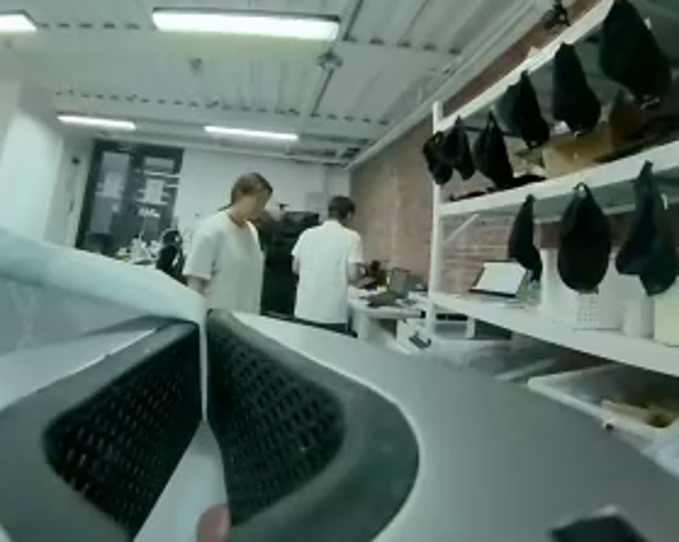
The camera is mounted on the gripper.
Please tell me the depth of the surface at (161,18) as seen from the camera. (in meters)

Roughly 1.662 m.

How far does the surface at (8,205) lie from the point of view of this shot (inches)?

It's 133.7 in away.

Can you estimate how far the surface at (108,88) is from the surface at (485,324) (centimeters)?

Just about 465.5 cm.

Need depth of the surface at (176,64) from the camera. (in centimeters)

Estimated at 304.0 cm.

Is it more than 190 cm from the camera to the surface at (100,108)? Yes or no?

Yes

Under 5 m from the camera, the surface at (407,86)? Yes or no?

Yes

